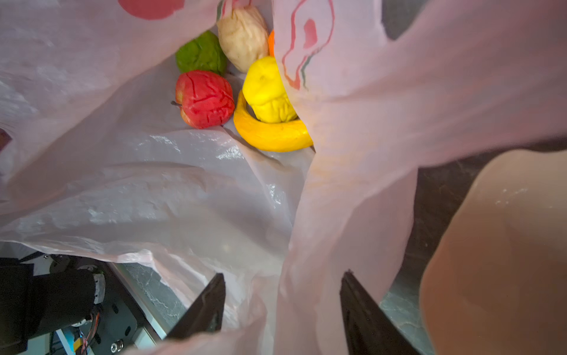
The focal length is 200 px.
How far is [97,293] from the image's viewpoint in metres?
0.26

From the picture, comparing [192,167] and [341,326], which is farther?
[192,167]

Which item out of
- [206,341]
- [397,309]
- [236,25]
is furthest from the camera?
[236,25]

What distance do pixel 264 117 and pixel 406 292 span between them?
211 mm

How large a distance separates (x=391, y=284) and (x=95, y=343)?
359 millimetres

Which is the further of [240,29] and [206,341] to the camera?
[240,29]

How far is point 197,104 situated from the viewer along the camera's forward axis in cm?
23.1

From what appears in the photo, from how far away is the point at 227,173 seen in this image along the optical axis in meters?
0.25

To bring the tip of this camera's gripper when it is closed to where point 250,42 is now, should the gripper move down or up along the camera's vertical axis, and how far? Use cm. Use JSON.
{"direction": "up", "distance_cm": 19.1}

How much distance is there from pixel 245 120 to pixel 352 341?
0.21 metres

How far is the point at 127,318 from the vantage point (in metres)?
0.25

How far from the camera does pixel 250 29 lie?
0.742 ft

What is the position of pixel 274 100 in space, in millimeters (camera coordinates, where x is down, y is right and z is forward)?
(-70, -5, 209)

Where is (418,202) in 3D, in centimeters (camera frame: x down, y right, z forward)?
(2.8, 13.7, 19.8)

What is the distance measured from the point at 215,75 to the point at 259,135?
88 millimetres

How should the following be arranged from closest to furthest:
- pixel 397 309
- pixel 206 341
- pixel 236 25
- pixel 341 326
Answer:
1. pixel 206 341
2. pixel 341 326
3. pixel 397 309
4. pixel 236 25

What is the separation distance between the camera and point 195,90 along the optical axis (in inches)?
8.98

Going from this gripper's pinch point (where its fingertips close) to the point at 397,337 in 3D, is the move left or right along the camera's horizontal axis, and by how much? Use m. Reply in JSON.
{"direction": "right", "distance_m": 0.036}

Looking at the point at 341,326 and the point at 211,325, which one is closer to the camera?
the point at 211,325

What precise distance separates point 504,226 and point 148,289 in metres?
0.37

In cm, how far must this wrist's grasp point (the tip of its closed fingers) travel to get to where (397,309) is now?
15.5

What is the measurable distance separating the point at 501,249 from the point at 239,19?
314mm

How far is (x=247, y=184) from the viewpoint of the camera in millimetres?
241

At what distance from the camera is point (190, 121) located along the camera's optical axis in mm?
246

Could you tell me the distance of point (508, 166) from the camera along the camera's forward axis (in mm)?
139

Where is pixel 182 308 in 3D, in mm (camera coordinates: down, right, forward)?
(152, -116, 239)

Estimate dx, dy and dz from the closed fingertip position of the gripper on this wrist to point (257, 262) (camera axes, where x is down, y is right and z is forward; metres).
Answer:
(0.042, -0.024, 0.126)
